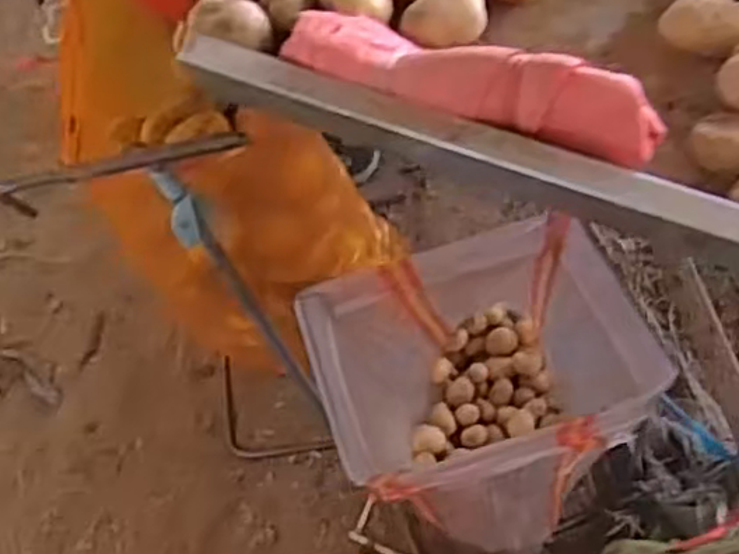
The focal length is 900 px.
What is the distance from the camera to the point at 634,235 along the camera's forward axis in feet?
4.741

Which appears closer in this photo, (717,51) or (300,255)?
(717,51)

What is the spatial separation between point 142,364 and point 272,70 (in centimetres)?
92.9

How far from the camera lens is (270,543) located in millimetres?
1384

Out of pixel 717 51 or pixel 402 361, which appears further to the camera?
pixel 402 361

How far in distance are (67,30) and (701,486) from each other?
982mm

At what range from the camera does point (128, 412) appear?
1509mm

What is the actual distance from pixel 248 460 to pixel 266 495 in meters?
0.064

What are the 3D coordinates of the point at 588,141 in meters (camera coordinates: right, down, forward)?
(0.156, -0.095, 0.616)

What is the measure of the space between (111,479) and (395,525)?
0.450 m

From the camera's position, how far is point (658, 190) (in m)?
0.588

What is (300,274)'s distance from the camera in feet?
3.741

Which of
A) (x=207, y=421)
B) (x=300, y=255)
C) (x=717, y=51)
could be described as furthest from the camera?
(x=207, y=421)

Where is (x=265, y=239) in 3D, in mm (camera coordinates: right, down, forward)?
(-116, -45, 1083)

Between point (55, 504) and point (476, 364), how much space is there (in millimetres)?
685

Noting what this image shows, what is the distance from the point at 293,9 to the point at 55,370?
3.310 feet

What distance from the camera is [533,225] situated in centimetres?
86.2

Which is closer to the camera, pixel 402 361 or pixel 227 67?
pixel 227 67

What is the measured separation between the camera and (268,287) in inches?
45.00

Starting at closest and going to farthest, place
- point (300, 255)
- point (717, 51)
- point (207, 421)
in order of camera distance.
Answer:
point (717, 51) → point (300, 255) → point (207, 421)

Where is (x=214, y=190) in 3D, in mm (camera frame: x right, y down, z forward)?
(-169, -99, 1051)

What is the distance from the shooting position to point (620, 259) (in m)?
1.454

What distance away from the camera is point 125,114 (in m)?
1.193
